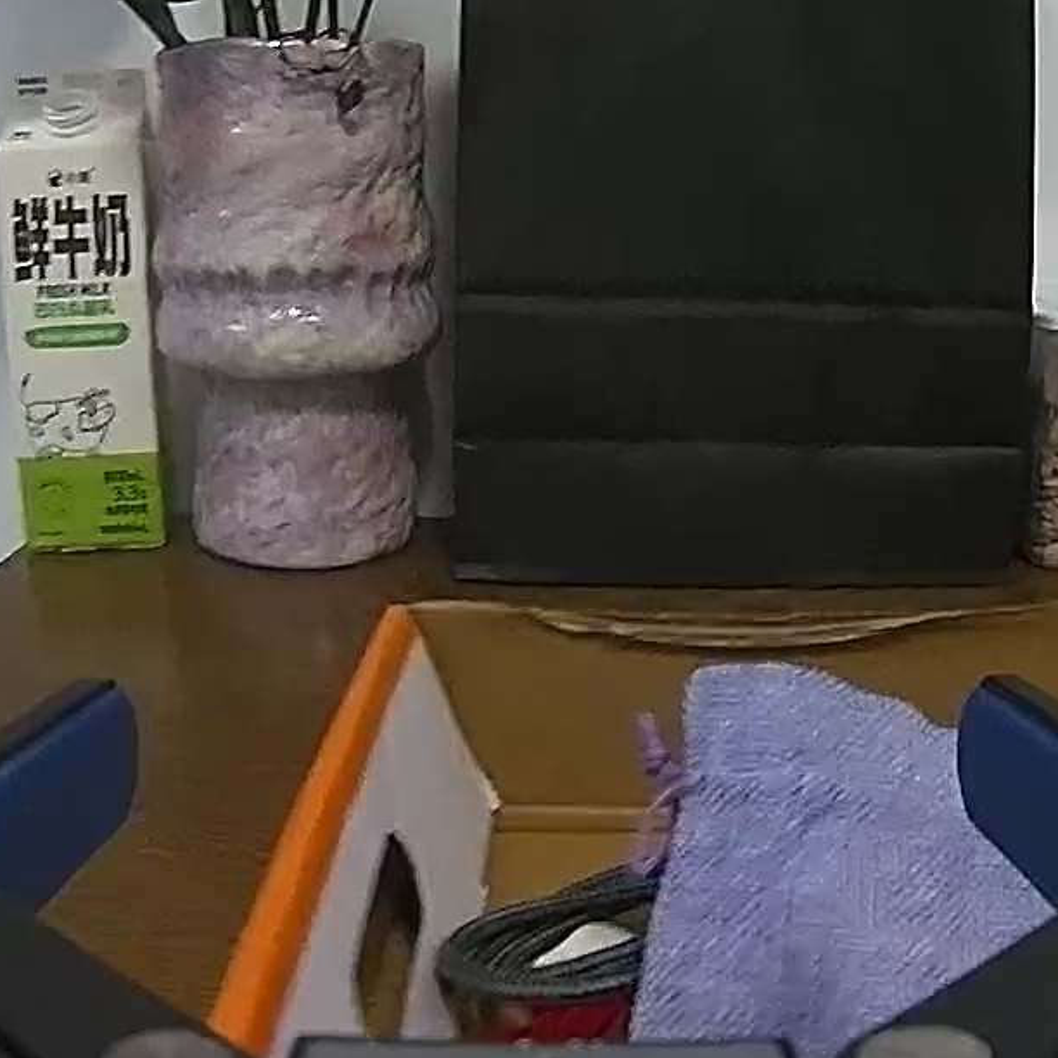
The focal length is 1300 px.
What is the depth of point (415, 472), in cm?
63.0
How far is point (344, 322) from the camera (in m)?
0.563
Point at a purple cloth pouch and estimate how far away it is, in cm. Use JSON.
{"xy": [804, 856], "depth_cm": 22.0}
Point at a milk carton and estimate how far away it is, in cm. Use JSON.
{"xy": [78, 320], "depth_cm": 59.1}
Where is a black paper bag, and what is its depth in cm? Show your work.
Pixel: (744, 216)
Opposite edges: (452, 215), (1034, 215)
Size in pixels = 1034 - 452 = 582 px
Real size ≈ 25.5 cm
Depth = focal length * real size / size in pixels = 1300 * 25.5 / 582 = 57.0 cm
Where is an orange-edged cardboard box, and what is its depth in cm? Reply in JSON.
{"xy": [320, 770], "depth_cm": 25.5}
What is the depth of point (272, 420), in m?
0.580
